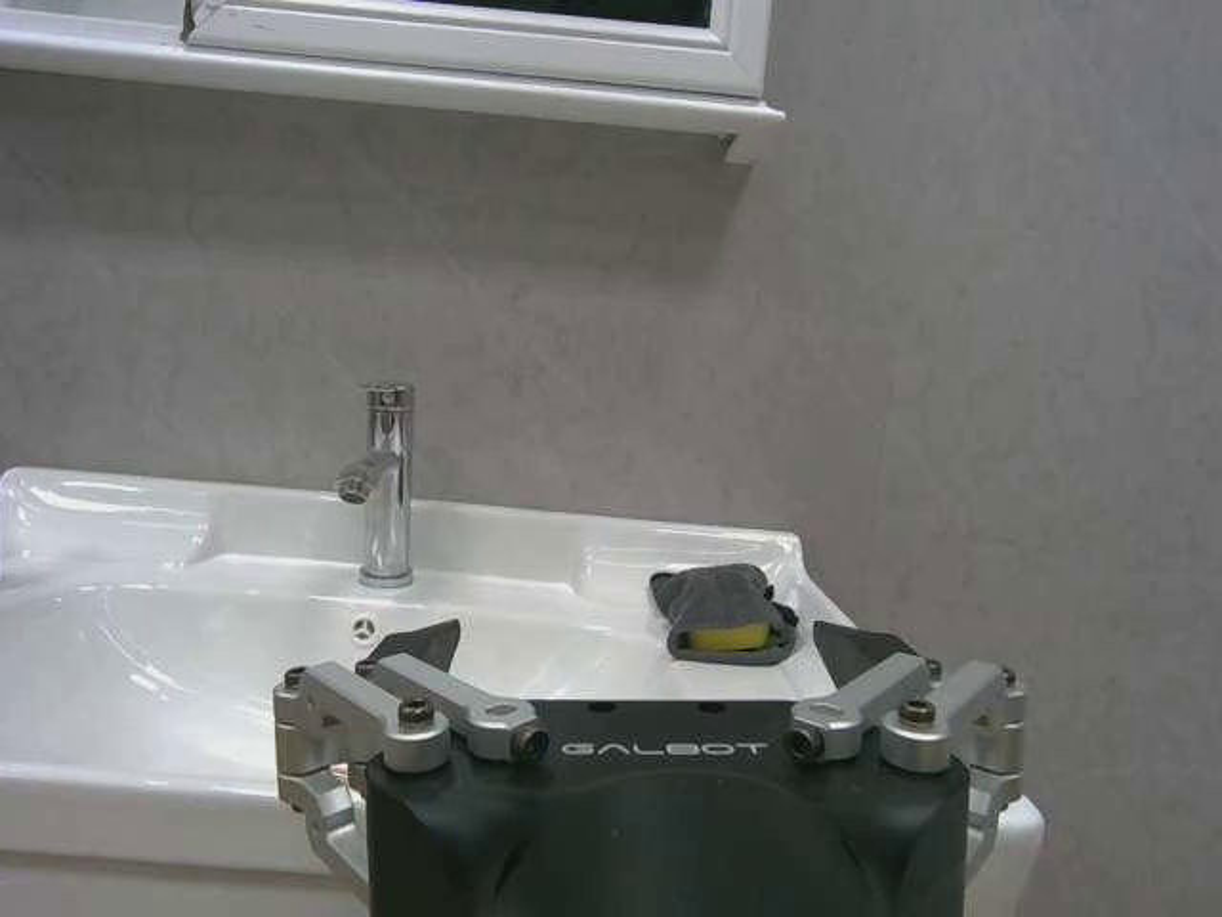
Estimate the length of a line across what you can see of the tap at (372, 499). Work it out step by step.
True span ≈ 18.9 cm
Endpoints: (372, 585), (374, 384)
Apparent span = √((374 - 372)² + (585 - 384)²) = 201 px
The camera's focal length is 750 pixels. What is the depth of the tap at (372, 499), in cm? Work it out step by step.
Distance = focal length · true span / apparent span = 750 · 18.9 / 201 = 70.5 cm
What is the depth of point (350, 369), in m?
0.76
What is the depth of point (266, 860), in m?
0.32
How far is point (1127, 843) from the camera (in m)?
0.82
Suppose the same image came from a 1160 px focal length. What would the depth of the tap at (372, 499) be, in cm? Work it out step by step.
Distance = focal length · true span / apparent span = 1160 · 18.9 / 201 = 109.1 cm
